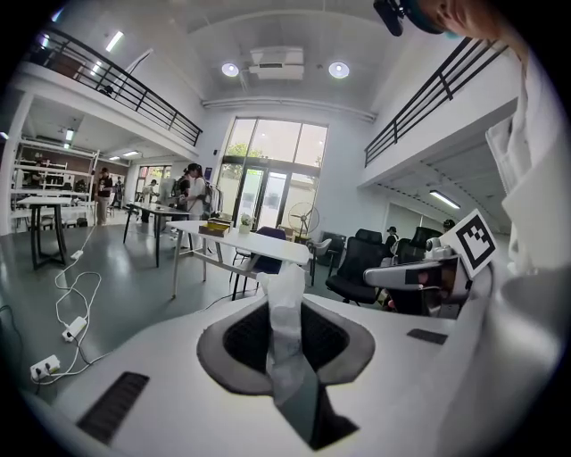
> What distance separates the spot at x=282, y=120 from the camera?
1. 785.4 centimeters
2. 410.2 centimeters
2
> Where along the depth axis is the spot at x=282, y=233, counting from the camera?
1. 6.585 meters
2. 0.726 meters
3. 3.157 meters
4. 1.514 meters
4
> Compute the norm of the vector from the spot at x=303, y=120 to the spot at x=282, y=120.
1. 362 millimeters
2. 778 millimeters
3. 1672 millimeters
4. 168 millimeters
2
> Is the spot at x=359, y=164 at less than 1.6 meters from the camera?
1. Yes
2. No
2
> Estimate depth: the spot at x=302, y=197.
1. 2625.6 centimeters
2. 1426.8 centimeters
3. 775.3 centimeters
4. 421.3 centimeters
4
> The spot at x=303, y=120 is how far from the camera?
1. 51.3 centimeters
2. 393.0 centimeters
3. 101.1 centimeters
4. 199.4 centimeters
2
